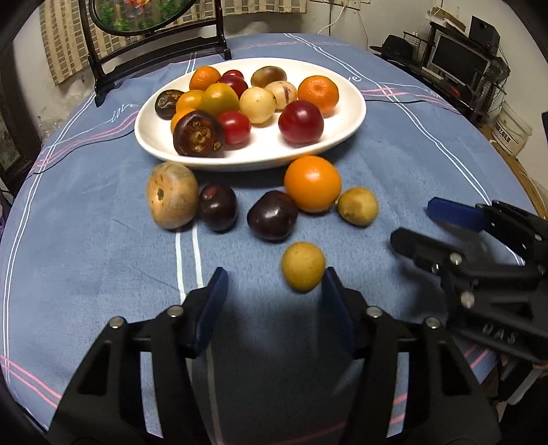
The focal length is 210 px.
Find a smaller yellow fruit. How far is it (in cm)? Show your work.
Position in the image: (303, 266)
Edge pixels: (294, 289), (310, 243)
Span in pixels = sqrt((310 - 294)**2 + (289 - 243)**2) = 49 px
True span ~ 2.7 cm
Distance = focal length * true span / span in pixels = 210 * 2.7 / 49 = 11.6 cm
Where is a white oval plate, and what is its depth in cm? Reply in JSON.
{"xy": [346, 113], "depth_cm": 20.1}
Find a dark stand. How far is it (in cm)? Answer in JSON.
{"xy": [154, 58], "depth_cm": 35.2}
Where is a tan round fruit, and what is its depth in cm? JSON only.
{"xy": [172, 195], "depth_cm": 12.2}
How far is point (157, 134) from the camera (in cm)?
18.9
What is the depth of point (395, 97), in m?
0.260
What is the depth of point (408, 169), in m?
0.175
